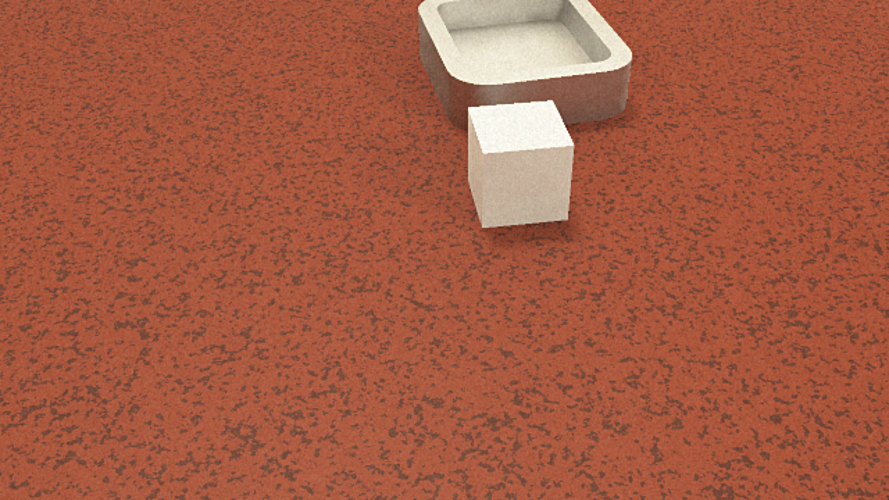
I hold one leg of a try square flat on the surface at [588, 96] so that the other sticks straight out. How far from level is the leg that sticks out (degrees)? 0
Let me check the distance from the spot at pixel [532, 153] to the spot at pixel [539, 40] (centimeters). 13.5
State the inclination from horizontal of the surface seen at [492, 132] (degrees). 0
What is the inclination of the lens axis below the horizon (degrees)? 38
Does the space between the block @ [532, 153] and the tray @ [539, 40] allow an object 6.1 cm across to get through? no
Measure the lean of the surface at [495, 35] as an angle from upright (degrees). 90
